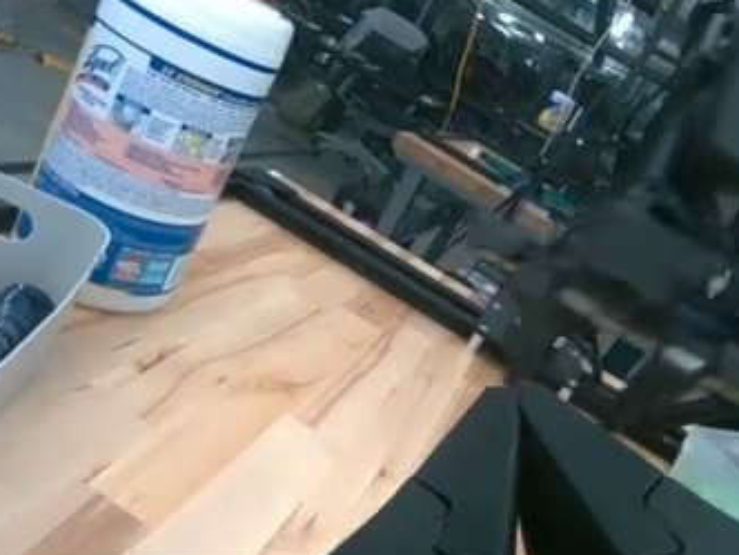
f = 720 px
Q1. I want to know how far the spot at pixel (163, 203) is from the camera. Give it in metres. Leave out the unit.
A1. 0.444

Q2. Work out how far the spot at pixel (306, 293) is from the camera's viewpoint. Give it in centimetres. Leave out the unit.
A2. 67.4

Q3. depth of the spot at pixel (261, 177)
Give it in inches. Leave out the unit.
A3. 34.8

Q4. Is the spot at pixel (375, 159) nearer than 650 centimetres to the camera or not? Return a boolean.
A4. True

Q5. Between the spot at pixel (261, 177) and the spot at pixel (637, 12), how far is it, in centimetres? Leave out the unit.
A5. 354.8

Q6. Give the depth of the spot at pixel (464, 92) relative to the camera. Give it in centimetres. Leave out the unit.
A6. 410.5

